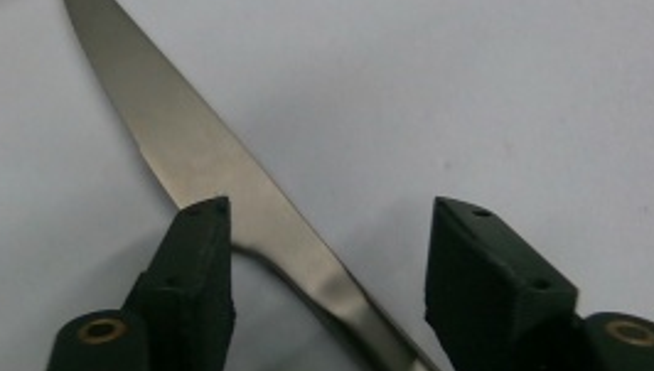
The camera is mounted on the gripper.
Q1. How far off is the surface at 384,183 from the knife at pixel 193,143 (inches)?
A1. 1.9 in

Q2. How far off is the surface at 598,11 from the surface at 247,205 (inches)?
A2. 4.5 in

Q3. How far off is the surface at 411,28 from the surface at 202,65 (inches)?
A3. 2.3 in

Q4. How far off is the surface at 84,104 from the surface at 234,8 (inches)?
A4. 1.9 in

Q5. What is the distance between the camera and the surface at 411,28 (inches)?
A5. 5.9 in

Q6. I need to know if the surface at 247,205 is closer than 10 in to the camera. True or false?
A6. true

